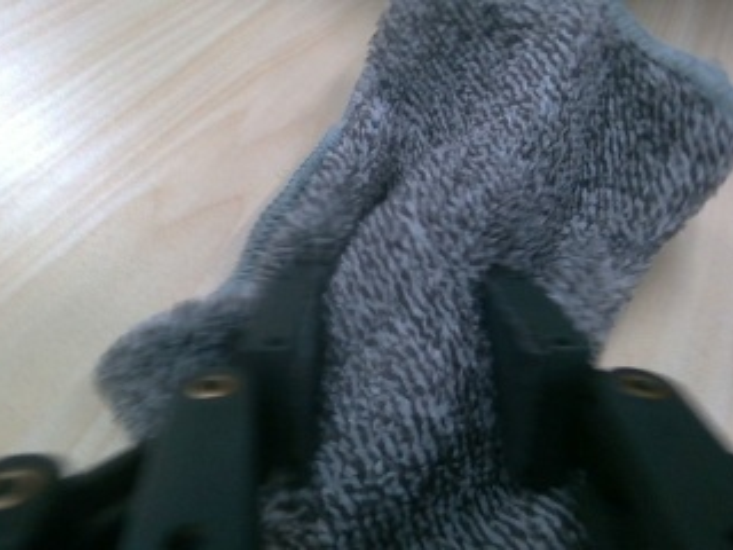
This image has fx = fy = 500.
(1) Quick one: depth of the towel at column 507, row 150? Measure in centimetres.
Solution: ~10 centimetres
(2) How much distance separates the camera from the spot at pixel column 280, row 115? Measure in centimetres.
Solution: ~16 centimetres
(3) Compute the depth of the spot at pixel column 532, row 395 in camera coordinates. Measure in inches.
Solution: ~3 inches
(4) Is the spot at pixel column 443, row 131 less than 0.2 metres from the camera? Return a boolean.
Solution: true
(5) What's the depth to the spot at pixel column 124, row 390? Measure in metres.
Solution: ~0.09 metres
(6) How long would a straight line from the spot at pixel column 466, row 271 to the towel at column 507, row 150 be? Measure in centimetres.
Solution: ~3 centimetres
